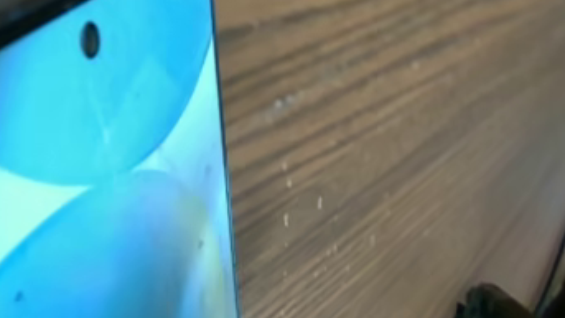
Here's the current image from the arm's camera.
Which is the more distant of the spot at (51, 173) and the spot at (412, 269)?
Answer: spot at (412, 269)
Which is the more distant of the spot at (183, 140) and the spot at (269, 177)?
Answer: spot at (269, 177)
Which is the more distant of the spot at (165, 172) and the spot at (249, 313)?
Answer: spot at (249, 313)
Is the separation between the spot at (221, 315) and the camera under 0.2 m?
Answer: yes
